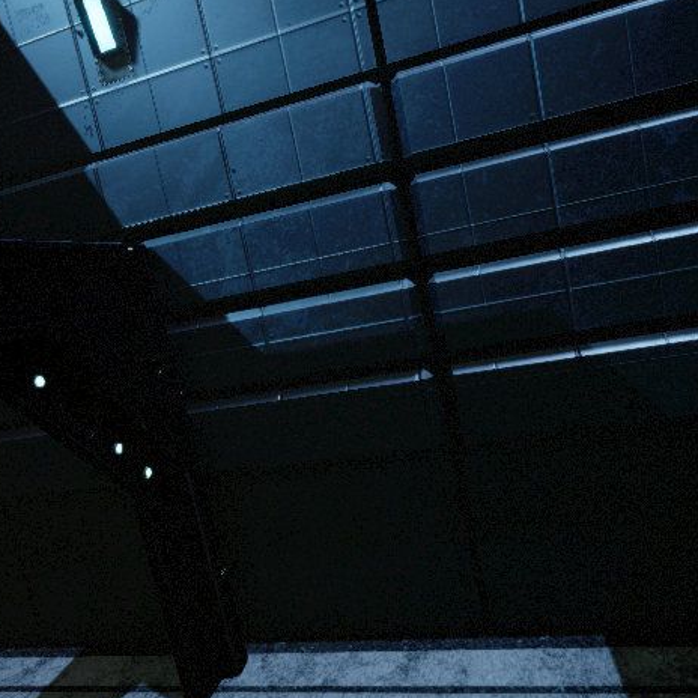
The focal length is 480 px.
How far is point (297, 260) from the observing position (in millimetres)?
4848

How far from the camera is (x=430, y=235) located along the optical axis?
14.8 ft

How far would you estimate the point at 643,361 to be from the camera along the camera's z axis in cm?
428

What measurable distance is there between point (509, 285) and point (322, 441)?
2484mm

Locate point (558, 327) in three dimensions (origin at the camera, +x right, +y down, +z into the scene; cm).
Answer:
(195, -21, 439)

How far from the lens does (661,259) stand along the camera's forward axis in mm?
4086

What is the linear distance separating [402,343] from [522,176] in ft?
6.21

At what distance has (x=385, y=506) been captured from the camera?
538 cm

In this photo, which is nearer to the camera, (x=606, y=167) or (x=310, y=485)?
(x=606, y=167)

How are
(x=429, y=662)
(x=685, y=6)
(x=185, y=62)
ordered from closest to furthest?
(x=685, y=6) → (x=185, y=62) → (x=429, y=662)

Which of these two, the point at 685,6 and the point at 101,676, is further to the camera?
the point at 101,676

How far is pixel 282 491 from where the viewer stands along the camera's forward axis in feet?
18.5

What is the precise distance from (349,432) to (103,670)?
4545mm

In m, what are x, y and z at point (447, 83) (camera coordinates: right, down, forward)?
(0.89, -2.40, 4.20)

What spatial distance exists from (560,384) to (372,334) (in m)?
1.85

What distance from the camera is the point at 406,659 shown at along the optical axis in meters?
5.37

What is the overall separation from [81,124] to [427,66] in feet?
12.6

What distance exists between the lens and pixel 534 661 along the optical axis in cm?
498

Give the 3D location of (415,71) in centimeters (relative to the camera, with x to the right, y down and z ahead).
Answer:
(61, -254, 427)

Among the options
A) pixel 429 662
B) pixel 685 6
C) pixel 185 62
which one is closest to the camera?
pixel 685 6

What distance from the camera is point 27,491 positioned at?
6.24 metres

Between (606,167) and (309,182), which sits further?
(309,182)

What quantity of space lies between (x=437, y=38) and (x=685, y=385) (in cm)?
390
